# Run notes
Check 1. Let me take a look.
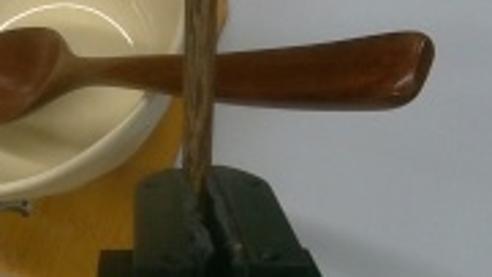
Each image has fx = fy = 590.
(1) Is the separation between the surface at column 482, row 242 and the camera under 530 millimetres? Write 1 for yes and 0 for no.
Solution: 1
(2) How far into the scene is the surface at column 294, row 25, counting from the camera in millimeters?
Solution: 246 millimetres
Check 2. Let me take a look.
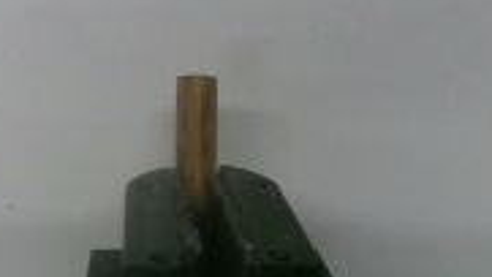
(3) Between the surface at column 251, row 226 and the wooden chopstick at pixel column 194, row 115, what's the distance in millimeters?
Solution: 24 millimetres
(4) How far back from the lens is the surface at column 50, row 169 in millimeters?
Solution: 121 millimetres
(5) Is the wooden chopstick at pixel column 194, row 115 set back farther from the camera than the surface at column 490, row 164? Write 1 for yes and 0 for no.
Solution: 0
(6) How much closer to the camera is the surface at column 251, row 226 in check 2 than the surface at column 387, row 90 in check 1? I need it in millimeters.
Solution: 33 millimetres
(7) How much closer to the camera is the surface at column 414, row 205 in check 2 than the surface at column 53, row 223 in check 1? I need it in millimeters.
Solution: 89 millimetres
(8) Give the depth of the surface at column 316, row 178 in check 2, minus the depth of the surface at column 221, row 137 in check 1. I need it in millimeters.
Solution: -105 millimetres
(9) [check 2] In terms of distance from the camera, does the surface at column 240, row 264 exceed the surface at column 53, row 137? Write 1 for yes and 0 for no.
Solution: 0
